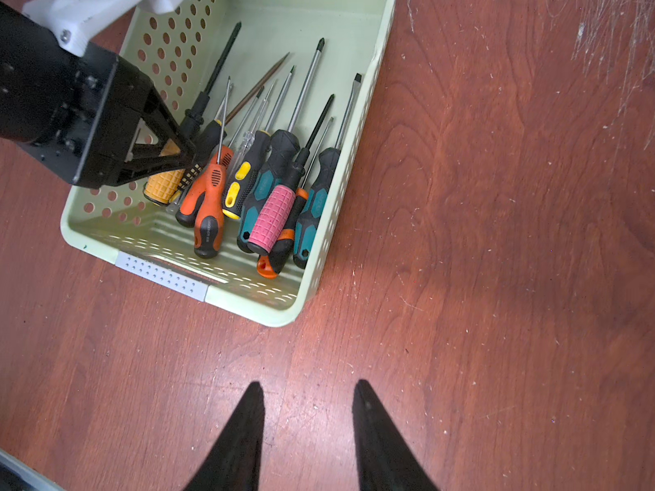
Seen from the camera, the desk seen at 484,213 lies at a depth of 238 mm.
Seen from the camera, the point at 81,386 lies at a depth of 279 mm.
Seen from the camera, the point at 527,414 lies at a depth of 214 mm.
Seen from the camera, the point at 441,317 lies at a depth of 232 mm.
